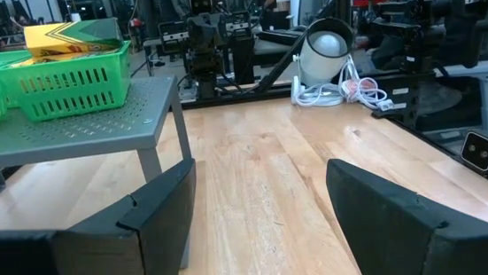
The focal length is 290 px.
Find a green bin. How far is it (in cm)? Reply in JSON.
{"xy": [77, 87], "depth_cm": 28.0}
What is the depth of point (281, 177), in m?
0.427
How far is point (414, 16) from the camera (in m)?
0.794
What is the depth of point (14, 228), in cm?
37.8
